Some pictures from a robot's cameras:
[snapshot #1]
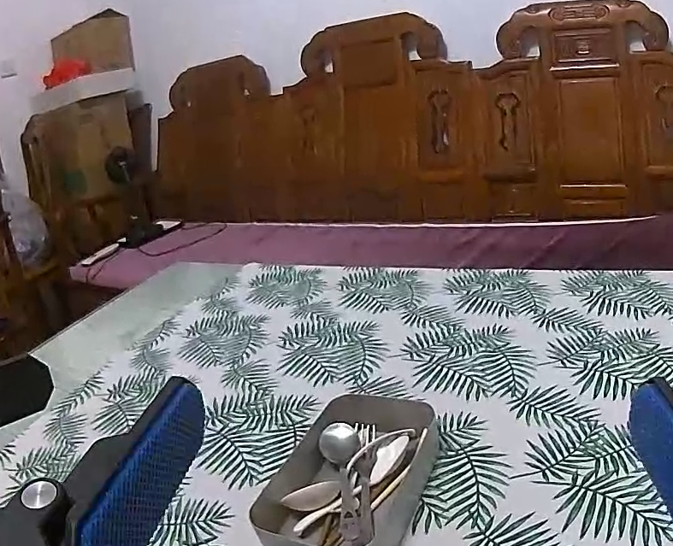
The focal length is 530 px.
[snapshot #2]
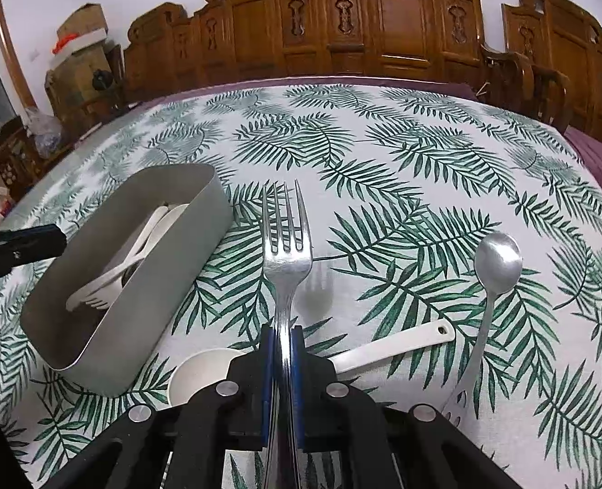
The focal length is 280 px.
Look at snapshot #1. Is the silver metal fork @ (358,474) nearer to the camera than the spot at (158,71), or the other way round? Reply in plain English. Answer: The silver metal fork @ (358,474) is nearer.
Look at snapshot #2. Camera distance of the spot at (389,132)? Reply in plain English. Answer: 36 cm from the camera.
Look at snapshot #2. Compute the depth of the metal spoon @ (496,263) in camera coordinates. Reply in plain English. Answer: It's about 17 cm away.
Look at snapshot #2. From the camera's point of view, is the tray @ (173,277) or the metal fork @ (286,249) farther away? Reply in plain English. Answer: The tray sits farther back.
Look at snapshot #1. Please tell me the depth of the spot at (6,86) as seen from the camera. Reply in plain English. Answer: I'd estimate 204 cm.
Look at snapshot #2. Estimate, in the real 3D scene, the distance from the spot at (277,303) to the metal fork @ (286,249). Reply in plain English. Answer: Somewhere around 3 cm.
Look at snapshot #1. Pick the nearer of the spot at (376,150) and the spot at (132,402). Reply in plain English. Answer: The spot at (132,402), by the look of it.
